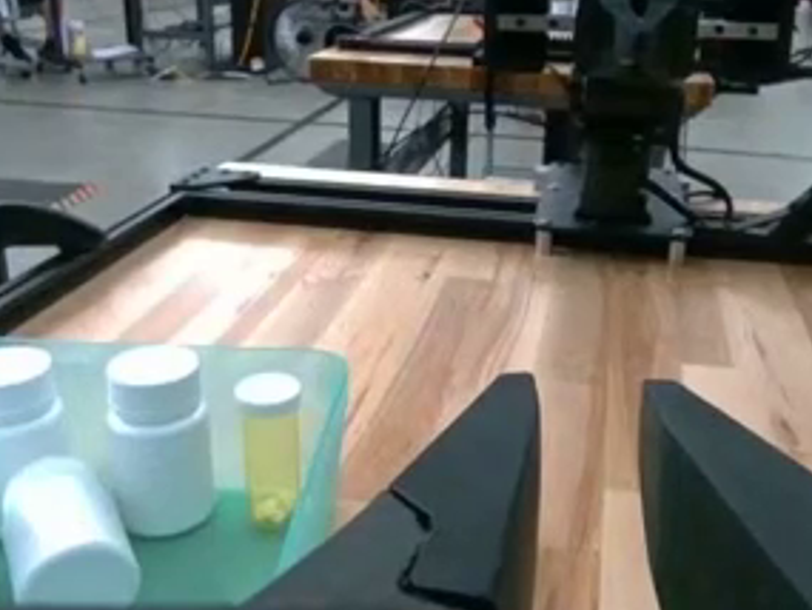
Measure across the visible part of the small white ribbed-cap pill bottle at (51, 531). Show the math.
Real size: about 4.4 cm
Edges: (4, 531), (123, 531)
Size in the image = 123 - 4 = 119 px
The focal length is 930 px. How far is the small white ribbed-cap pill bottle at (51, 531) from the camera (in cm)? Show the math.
Distance = focal length * real size / size in the image = 930 * 4.4 / 119 = 34.4 cm
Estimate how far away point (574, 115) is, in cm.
74.4
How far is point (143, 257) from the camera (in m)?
0.699
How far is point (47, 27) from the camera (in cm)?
547.9
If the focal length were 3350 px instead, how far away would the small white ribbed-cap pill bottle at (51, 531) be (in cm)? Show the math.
Distance = focal length * real size / size in the image = 3350 * 4.4 / 119 = 123.9 cm
